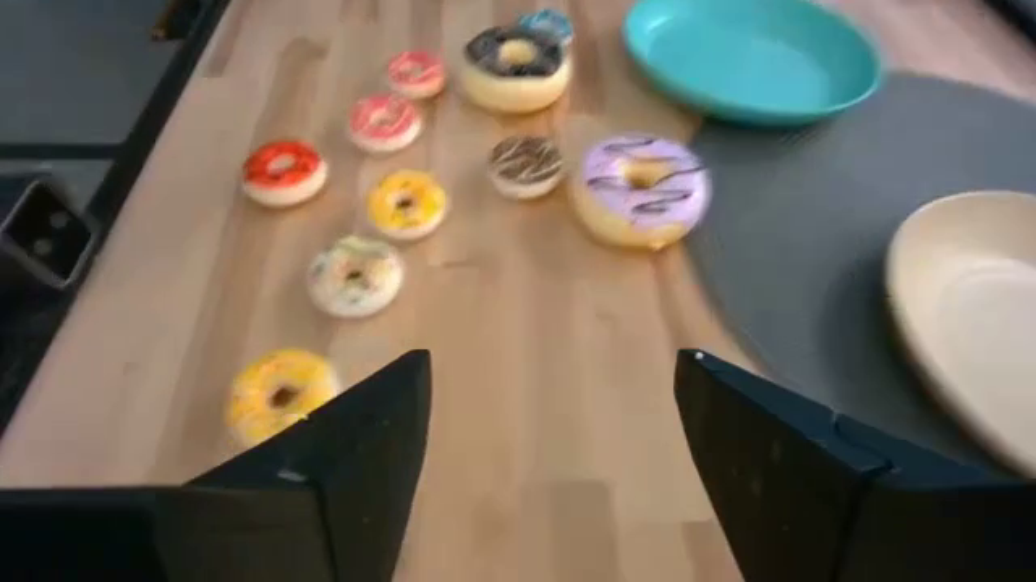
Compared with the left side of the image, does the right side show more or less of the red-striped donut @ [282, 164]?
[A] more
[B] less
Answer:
B
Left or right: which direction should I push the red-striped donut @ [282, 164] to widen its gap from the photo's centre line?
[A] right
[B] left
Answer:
B
